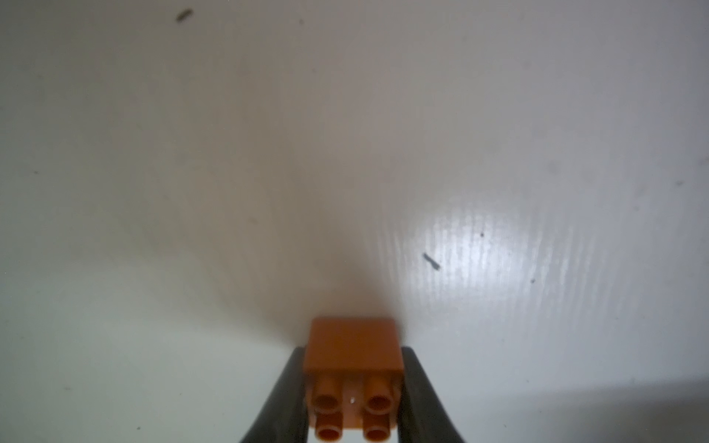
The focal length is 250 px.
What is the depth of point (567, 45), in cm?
5.3
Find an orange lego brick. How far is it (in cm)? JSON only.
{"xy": [353, 365], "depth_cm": 7.6}
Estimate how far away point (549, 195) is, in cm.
6.8
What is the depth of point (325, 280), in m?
0.083
